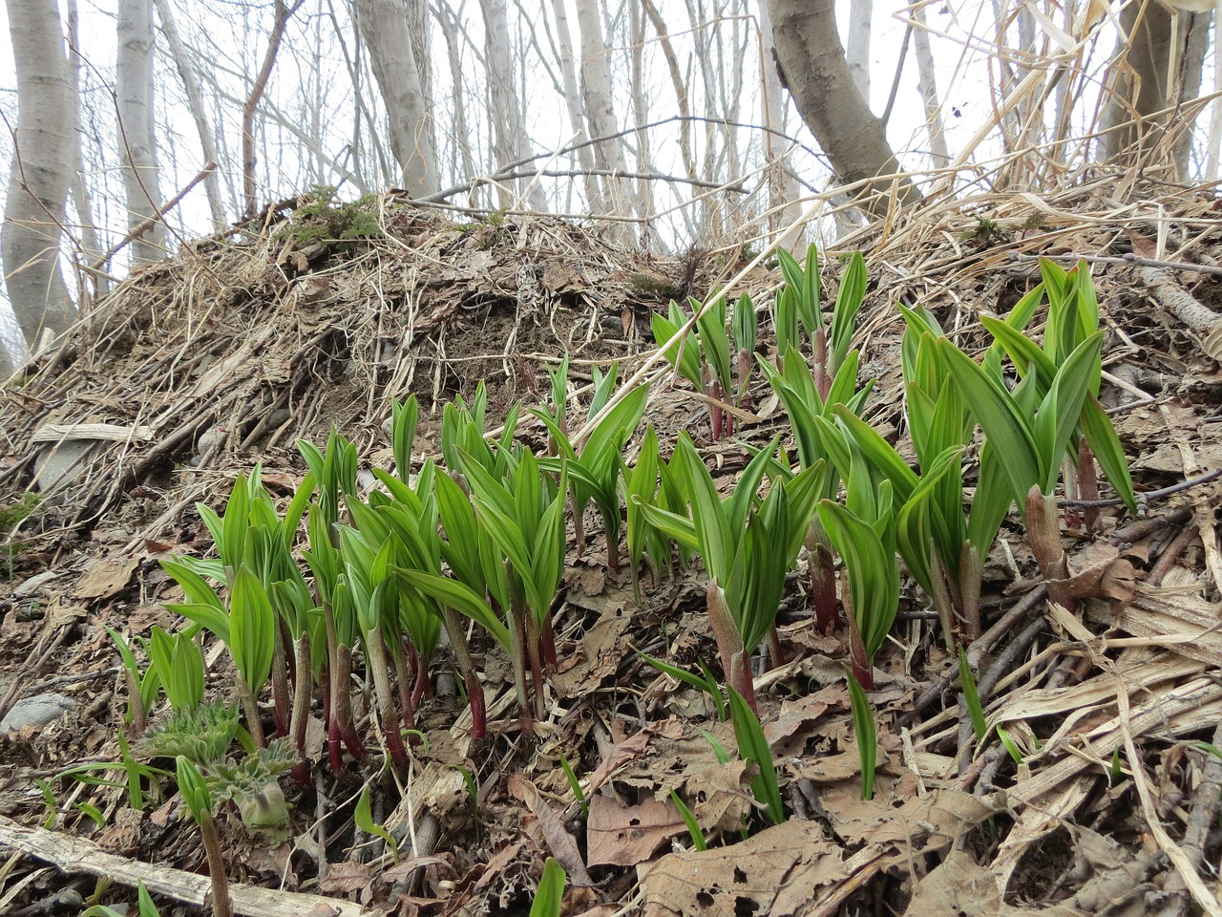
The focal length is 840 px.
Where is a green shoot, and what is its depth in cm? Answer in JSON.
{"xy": [756, 756], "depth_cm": 32.9}
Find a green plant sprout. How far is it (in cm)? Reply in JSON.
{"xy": [331, 587], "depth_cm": 43.7}
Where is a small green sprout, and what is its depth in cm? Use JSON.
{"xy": [864, 734], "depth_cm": 32.2}
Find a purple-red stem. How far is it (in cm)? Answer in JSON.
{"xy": [1087, 483], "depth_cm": 40.5}
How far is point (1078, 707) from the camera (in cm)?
31.4
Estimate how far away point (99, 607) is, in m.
0.650
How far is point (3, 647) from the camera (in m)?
0.633
